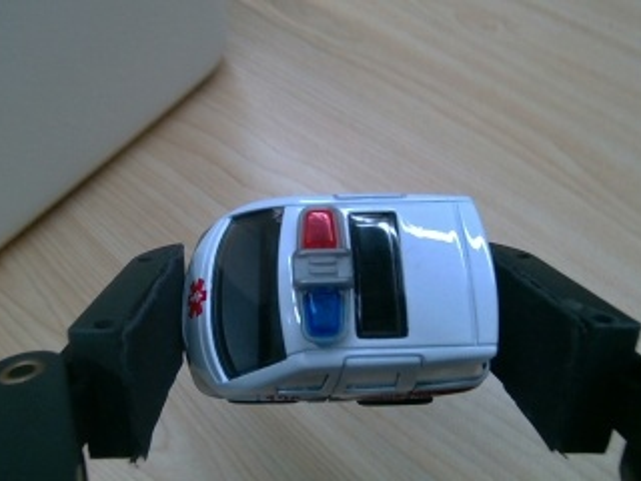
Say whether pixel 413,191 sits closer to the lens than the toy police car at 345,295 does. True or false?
False
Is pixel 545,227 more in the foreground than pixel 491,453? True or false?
False
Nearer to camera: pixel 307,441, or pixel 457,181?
Pixel 307,441
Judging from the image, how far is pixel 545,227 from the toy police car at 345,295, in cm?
Approximately 17.9 cm
